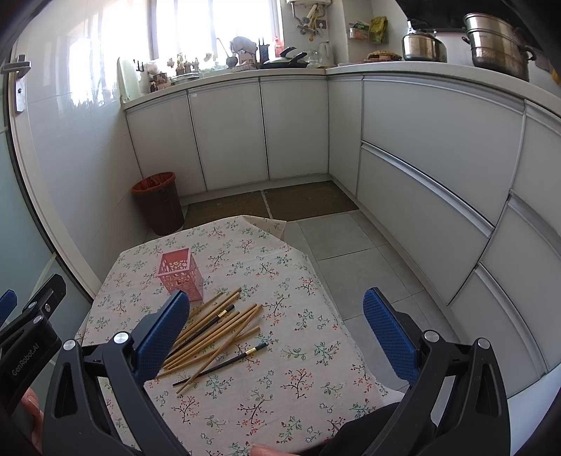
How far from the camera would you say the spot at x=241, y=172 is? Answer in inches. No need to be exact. 50
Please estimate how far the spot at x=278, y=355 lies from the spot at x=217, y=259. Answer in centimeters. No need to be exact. 30
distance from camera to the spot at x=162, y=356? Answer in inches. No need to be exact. 3
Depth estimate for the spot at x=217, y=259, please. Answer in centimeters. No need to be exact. 56
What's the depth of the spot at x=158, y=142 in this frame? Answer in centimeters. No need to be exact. 104
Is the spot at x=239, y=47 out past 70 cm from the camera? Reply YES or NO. YES.
